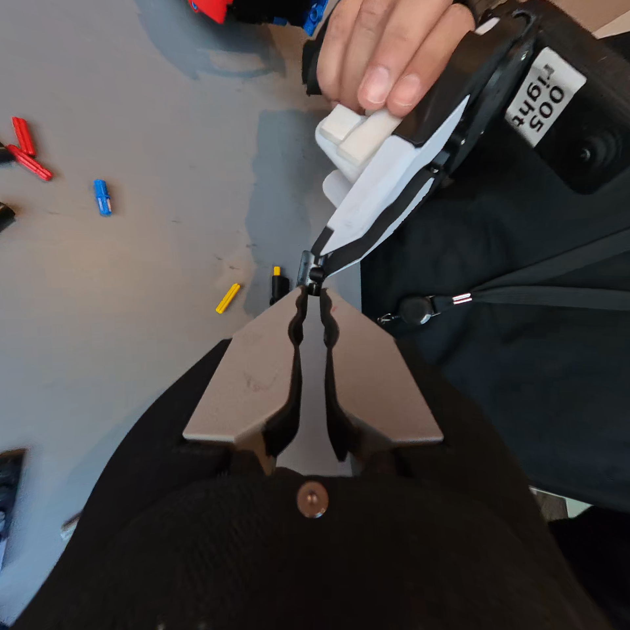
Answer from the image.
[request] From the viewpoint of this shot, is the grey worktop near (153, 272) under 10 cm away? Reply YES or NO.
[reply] NO
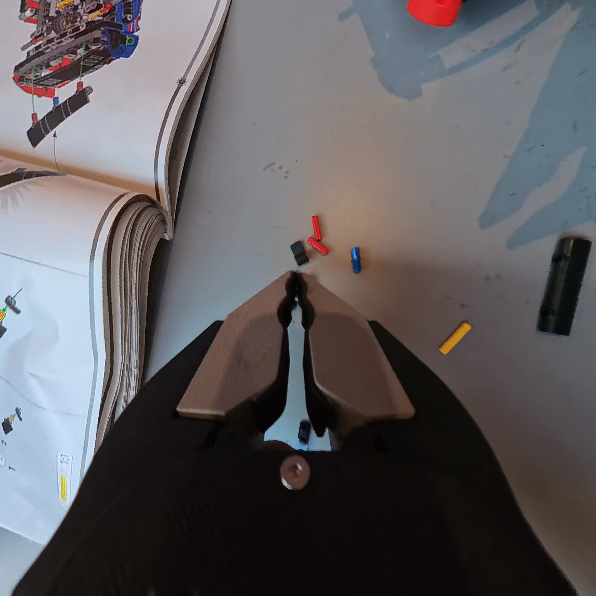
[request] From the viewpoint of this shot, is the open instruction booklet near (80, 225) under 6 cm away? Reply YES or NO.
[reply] NO
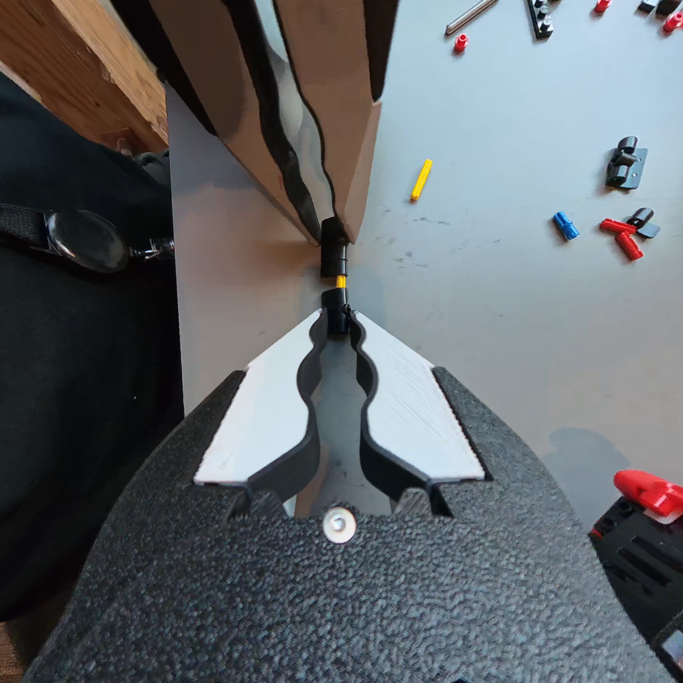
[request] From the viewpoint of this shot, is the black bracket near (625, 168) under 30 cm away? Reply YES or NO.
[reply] YES
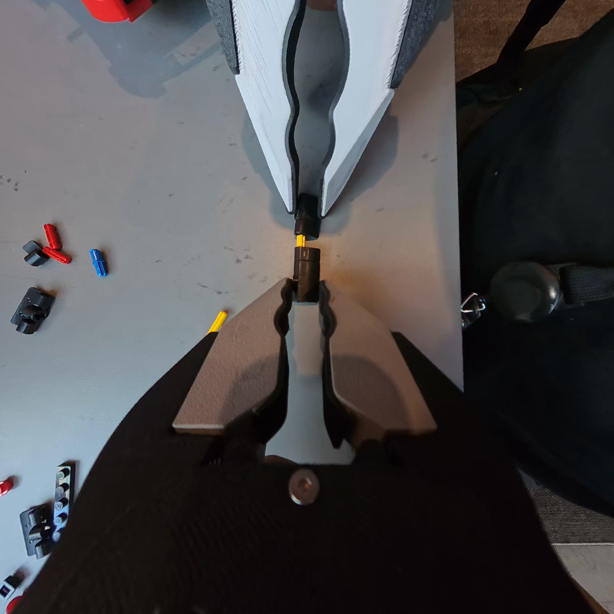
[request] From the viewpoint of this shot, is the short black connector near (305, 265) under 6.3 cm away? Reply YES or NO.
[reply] NO
